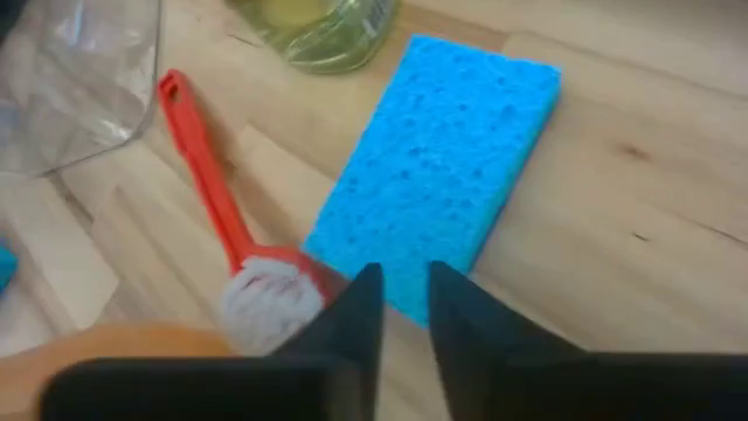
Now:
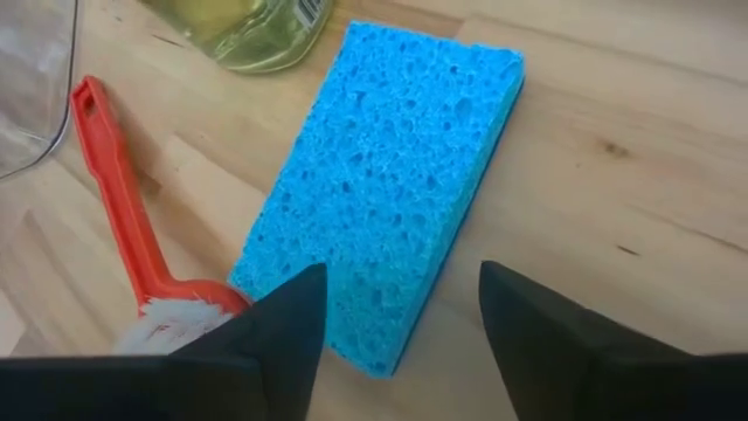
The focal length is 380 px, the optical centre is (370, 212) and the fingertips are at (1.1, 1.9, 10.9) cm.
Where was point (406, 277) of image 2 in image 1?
[454, 250]
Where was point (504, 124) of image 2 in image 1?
[542, 128]
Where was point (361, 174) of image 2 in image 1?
[418, 165]
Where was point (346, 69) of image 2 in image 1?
[408, 75]
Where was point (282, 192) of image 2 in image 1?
[350, 176]
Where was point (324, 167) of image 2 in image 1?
[386, 157]
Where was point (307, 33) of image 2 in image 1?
[371, 39]
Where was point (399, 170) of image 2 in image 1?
[451, 162]
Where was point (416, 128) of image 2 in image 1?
[467, 128]
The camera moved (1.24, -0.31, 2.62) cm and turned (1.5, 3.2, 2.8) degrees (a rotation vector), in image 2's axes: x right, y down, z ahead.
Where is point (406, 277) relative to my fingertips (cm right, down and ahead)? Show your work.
Match in image 1: (454, 250)
Lens distortion: small
Corrected for the turn = (454, 250) rotated by (-1.5, -3.2, -2.8) degrees = (434, 256)
Shift in x = 434 - 406 = 28 px
Pixels from centre = 434 - 370 = 64 px
Depth = (focal length · move right - pixels from centre · move ahead) / shift = (380 · 1.24 - 64 · 2.62) / 28 = (471.2 - 167.68) / 28 = 303.52 / 28 = 10.8 cm
Right of the camera = (x - centre x) · depth / focal length = (406 - 370) · 10.8 / 380 = 1.0 cm
Down from the camera = (y - centre y) · depth / focal length = (277 - 212) · 10.8 / 380 = 1.8 cm
From the fingertips = (right, down, depth) - fingertips = (1.0, 1.8, 10.8) - (1.1, 1.9, 10.9) = (-0.1, -0.1, -0.1) cm
Between the fingers? yes
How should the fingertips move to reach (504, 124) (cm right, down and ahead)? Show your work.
Match in image 1: (542, 128)
Lens distortion: small
Corrected for the turn = (542, 128) rotated by (-1.5, -3.2, -2.8) degrees = (512, 133)
Shift in y = 133 - 124 = 9 px, too small to triangulate
Estimated depth ≈ 12.1 cm
Right of the camera = (x - centre x) · depth / focal length = (504 - 370) · 12.1 / 380 = 4.3 cm
Down from the camera = (y - centre y) · depth / focal length = (124 - 212) · 12.1 / 380 = -2.8 cm
From the fingertips = (right, down, depth) - fingertips = (4.3, -2.8, 12.1) - (1.1, 1.9, 10.9) = (3.2, -4.7, 1.2) cm
Between the fingers? no
